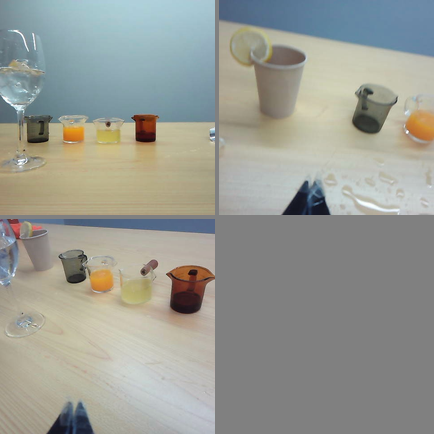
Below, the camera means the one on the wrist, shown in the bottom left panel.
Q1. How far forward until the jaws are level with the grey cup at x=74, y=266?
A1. approx. 0.402 m

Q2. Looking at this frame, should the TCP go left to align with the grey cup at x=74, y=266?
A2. yes

